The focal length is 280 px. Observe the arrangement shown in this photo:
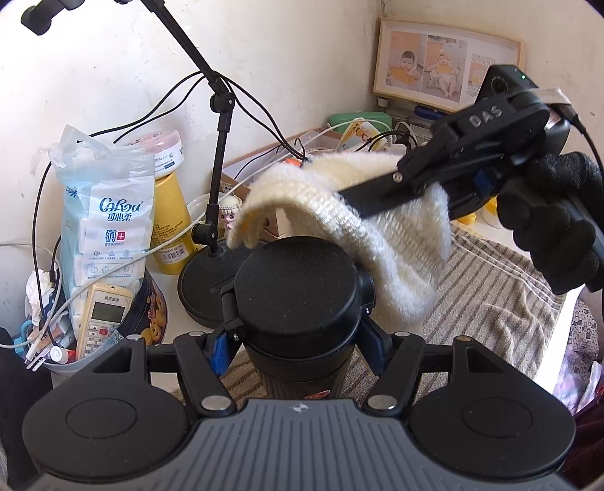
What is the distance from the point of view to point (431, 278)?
15.2 centimetres

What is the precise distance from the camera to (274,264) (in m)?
0.12

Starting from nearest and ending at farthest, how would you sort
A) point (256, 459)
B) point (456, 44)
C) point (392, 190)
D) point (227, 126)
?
point (256, 459)
point (392, 190)
point (227, 126)
point (456, 44)

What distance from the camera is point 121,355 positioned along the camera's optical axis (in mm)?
75

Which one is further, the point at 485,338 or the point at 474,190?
the point at 485,338

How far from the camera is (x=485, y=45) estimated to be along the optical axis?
389mm

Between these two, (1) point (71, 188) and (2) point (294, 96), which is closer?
(1) point (71, 188)

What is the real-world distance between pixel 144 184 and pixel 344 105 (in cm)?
56.4

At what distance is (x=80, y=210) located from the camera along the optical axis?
21.7 centimetres

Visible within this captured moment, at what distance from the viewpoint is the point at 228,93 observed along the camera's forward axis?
340 millimetres

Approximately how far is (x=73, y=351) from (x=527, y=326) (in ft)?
1.96

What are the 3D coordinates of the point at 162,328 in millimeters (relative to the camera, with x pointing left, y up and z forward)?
(188, -105, 348)

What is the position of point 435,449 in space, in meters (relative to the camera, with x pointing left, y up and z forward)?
(-0.027, -0.040, 0.042)

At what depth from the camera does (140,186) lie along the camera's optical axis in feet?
0.81

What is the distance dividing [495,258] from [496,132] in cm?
39.0

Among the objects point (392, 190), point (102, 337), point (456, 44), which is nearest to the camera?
point (392, 190)

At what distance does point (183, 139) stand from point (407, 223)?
1.389 feet

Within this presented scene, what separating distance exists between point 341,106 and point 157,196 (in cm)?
50.5

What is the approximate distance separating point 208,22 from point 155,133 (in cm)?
21.5

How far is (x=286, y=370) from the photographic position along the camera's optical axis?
0.11 m

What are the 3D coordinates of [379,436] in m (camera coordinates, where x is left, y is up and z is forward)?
(-0.016, -0.037, 0.046)

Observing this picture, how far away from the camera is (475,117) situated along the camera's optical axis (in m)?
0.10

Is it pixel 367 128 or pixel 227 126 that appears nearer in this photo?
pixel 227 126
